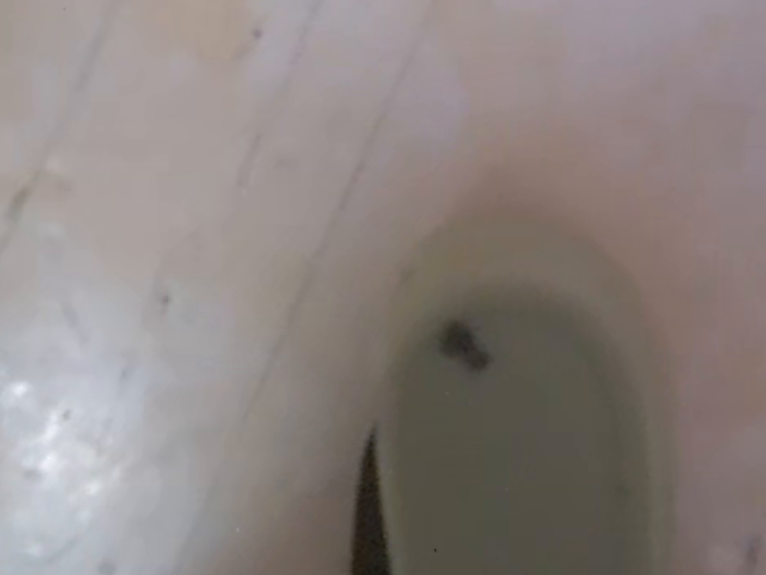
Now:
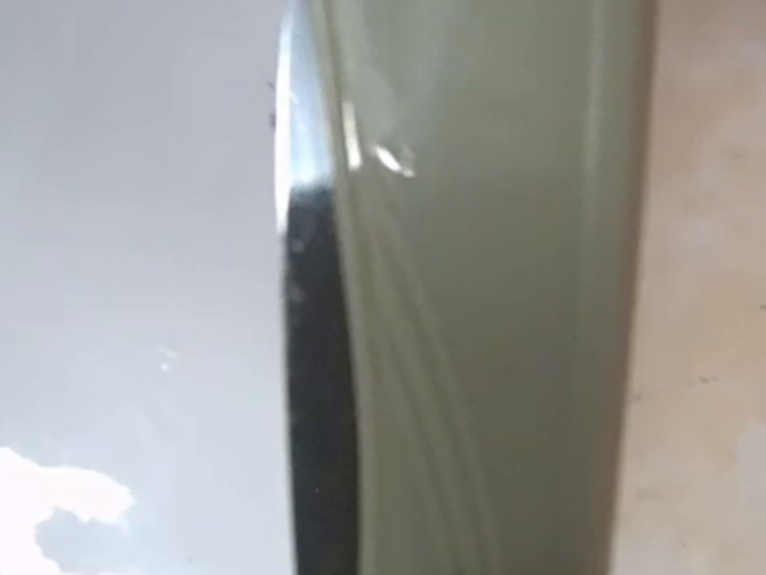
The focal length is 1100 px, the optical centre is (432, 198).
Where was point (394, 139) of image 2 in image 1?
moved
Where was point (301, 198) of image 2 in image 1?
moved
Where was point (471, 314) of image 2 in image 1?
moved
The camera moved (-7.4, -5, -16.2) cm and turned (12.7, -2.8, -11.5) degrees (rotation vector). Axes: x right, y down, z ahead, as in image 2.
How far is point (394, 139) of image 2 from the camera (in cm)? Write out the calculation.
Same point in image 1: it moved, so can't triangulate
Estimated depth ≈ 7.2 cm
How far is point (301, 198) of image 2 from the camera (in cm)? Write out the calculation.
Same point in image 1: it moved, so can't triangulate
Estimated depth ≈ 7.5 cm
